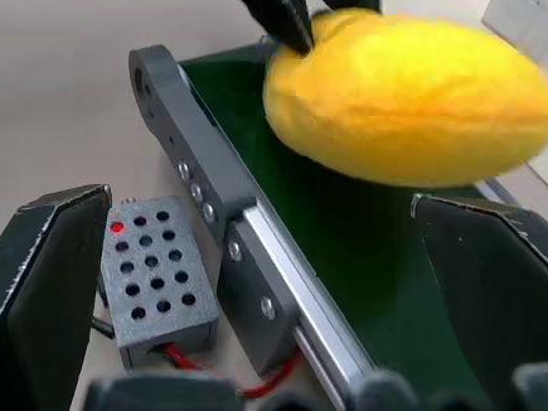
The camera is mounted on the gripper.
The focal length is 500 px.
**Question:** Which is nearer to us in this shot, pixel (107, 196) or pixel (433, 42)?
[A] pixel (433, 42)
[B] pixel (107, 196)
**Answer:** [B]

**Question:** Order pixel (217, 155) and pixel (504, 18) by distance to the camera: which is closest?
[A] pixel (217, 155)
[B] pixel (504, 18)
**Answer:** [A]

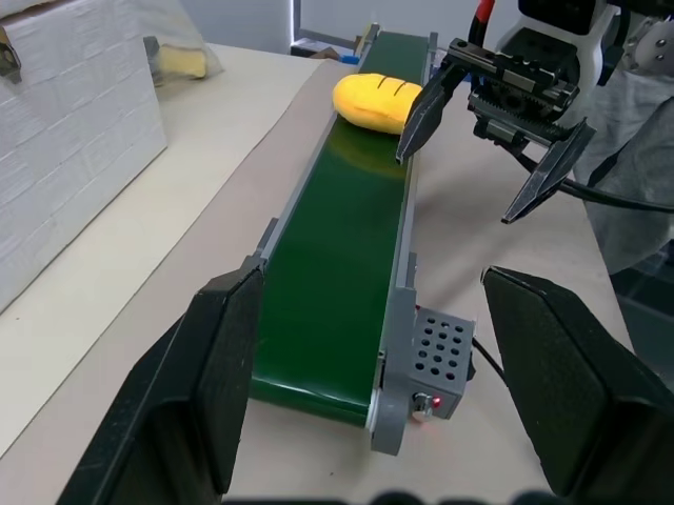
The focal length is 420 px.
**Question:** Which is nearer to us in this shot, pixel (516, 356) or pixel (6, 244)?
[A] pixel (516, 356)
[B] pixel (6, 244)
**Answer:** [A]

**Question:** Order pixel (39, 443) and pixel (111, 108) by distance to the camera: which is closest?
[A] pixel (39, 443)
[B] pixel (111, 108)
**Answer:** [A]

